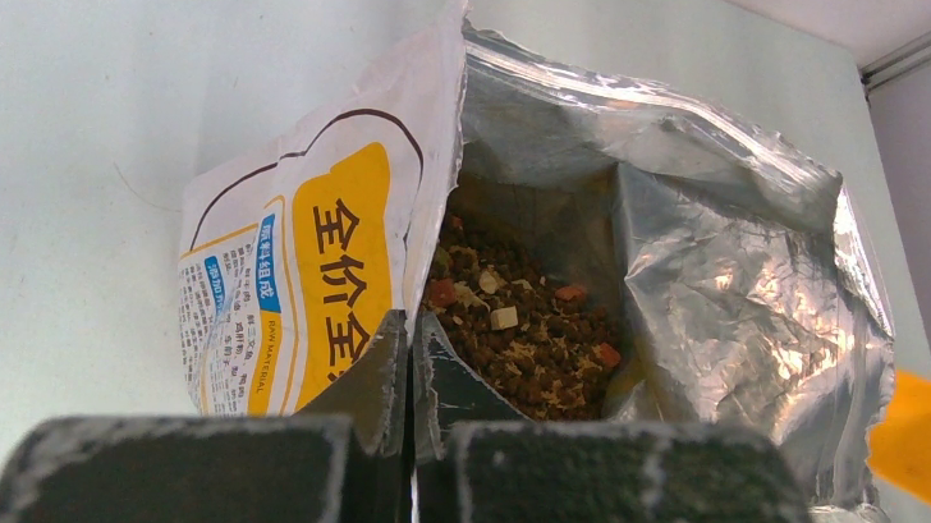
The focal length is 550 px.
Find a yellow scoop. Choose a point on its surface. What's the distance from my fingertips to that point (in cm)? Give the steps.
Where the fingertips would meet: pixel (413, 328), depth ≈ 14.9 cm
Yellow scoop: pixel (915, 436), depth ≈ 28.8 cm
Ahead = object depth - fingertip depth = 28.8 - 14.9 = 13.9 cm
Right of the fingertips ≈ 26.4 cm
Down from the fingertips ≈ 7.6 cm
Total distance = √(ahead² + right² + down²) = √(13.9² + 26.4² + 7.6²) = 30.8 cm
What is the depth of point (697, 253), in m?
0.218
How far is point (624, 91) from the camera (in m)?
0.168
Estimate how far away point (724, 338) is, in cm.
20.5
